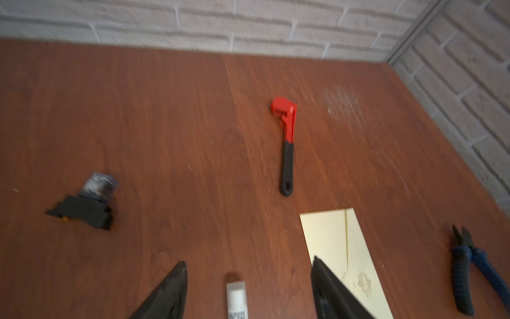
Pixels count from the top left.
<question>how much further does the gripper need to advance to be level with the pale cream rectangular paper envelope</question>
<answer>approx. 167 mm</answer>
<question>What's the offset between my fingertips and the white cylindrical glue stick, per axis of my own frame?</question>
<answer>left: 16 mm; down: 149 mm; forward: 81 mm</answer>
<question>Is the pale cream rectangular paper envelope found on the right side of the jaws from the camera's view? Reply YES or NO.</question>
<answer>YES</answer>
